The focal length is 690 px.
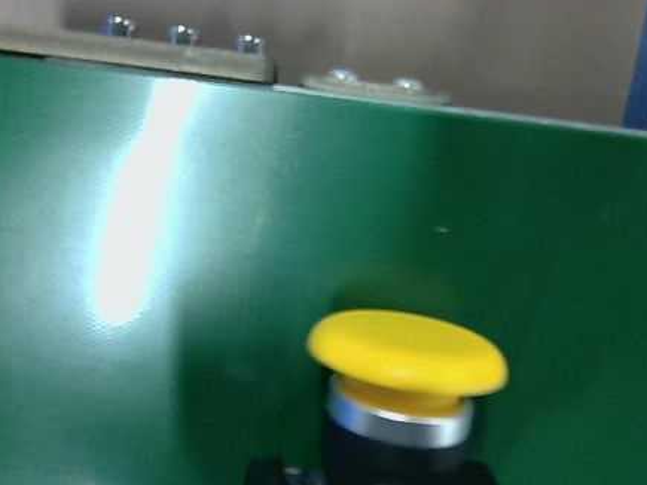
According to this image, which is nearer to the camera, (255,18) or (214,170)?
(214,170)

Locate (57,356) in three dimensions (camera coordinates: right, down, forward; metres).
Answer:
(-0.062, 0.026, 0.160)

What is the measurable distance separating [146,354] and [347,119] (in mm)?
71

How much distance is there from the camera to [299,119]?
0.496 ft

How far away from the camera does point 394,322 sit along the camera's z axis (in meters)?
0.15

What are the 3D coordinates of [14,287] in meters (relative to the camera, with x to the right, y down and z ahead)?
(-0.070, 0.010, 0.156)

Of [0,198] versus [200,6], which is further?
[200,6]

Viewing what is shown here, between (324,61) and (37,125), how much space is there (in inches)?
3.76

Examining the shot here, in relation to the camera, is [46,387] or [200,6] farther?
[200,6]

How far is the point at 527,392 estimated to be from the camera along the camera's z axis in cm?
16.5

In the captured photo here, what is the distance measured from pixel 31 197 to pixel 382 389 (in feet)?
0.29

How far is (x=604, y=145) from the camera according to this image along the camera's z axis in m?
0.15

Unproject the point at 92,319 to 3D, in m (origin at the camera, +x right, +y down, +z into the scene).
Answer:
(-0.053, 0.018, 0.158)

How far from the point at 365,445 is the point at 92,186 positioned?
8.1 centimetres

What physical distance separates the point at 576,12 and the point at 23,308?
7.08 inches

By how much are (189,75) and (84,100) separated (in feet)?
0.08

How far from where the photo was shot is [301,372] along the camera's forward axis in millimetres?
162

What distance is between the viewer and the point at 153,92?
148 millimetres

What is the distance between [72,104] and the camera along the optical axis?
14.9cm

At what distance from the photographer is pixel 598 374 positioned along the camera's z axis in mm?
164

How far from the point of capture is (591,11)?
21.5 centimetres
